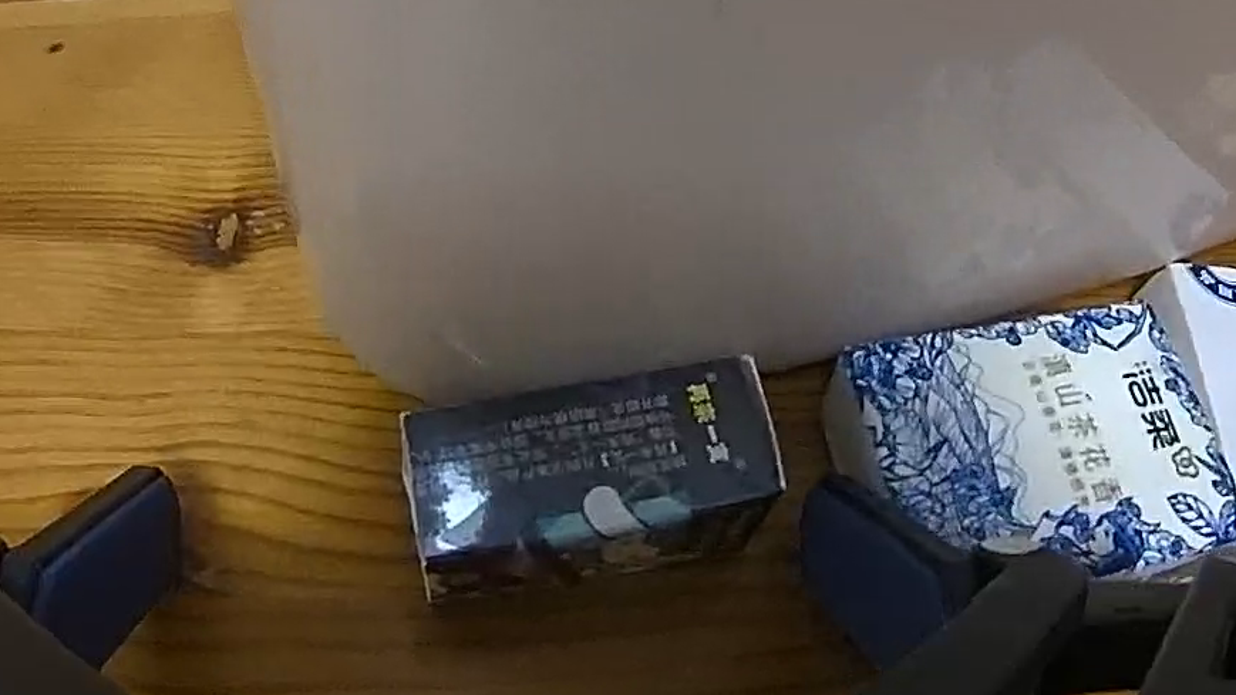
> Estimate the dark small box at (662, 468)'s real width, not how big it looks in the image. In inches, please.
About 1.0 inches.
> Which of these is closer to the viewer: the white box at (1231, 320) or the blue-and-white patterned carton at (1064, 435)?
The blue-and-white patterned carton.
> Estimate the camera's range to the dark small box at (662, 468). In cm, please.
About 13.9 centimetres.
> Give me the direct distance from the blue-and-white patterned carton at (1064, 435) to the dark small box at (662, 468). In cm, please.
About 6.4 centimetres.
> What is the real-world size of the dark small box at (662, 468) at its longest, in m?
About 0.050 metres.
